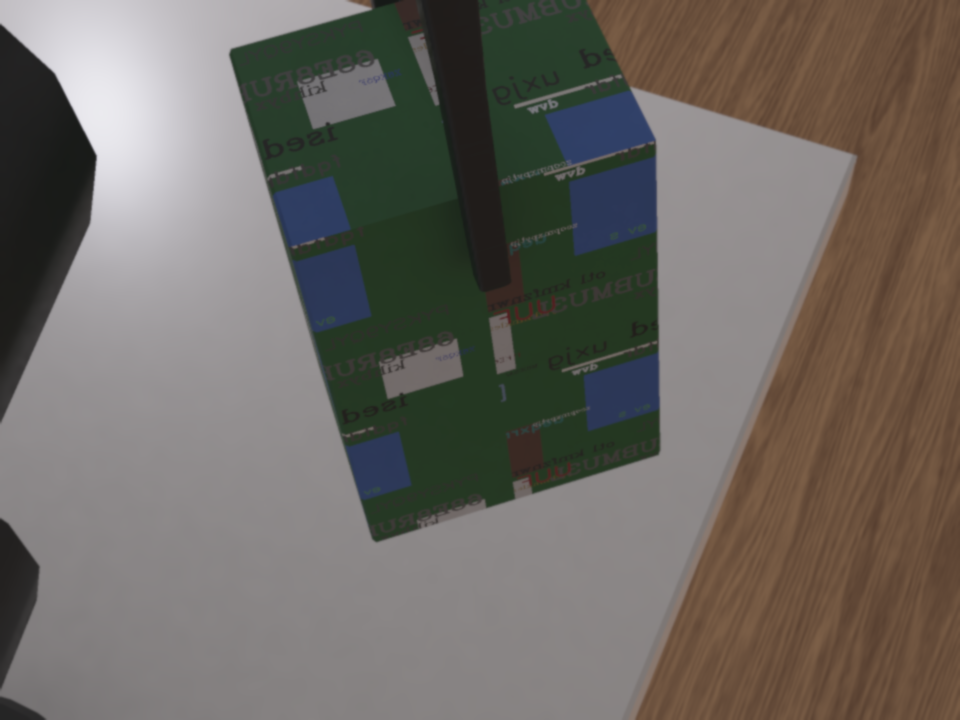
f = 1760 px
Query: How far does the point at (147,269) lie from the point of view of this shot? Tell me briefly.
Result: Along the camera's viewing axis, the point at (147,269) is 75.8 cm out.
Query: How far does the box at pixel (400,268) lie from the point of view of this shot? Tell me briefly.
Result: Along the camera's viewing axis, the box at pixel (400,268) is 37.2 cm out.
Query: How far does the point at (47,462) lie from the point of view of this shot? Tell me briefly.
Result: Along the camera's viewing axis, the point at (47,462) is 69.8 cm out.
